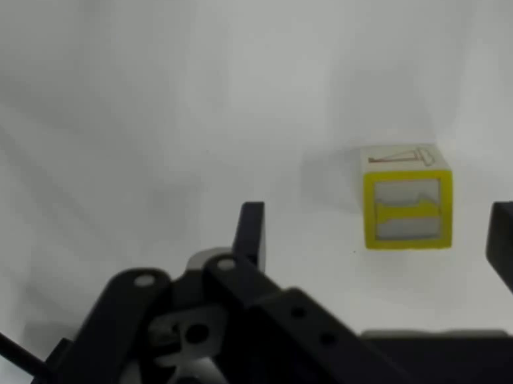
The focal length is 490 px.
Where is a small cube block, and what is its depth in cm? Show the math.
Position in the image: (408, 195)
Opposite edges: (363, 198), (451, 196)
Size in the image = √((451 − 363)² + (198 − 196)²) = 88 px
Physical size ≈ 2.9 cm
Distance from the camera = focal length × physical size / size in the image = 490 × 2.9 / 88 = 16.1 cm
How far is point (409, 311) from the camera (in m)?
0.21
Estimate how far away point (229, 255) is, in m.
0.12
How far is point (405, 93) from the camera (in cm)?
18.5
